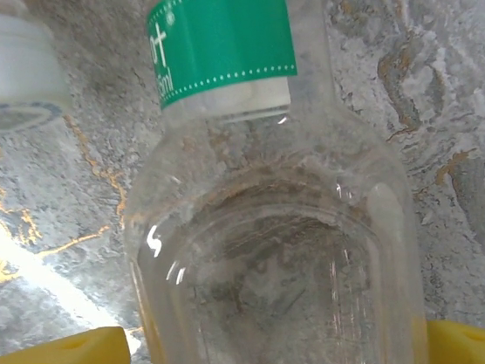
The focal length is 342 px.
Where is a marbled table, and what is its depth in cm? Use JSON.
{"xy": [478, 131], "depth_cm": 11.1}
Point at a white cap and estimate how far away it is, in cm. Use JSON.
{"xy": [16, 61], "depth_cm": 6.9}
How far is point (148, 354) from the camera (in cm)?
12.2
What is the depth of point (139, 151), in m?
0.111
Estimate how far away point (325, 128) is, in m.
0.110
